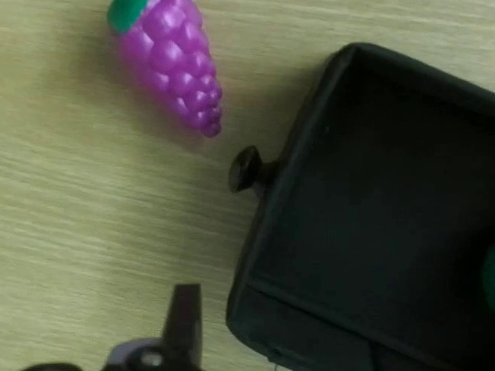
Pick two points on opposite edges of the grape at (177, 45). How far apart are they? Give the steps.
True size ≈ 3.9 cm
Edges: (126, 64), (206, 35)
Size in the image = √((206 - 126)² + (64 - 35)²) = 85 px
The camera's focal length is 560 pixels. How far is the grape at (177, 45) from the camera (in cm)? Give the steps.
Distance from the camera = focal length × true size / size in the image = 560 × 3.9 / 85 = 25.7 cm
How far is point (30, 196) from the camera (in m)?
0.32
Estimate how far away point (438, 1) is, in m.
0.27
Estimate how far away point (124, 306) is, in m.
0.33
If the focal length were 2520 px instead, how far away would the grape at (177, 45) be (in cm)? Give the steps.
Distance from the camera = focal length × true size / size in the image = 2520 × 3.9 / 85 = 115.6 cm
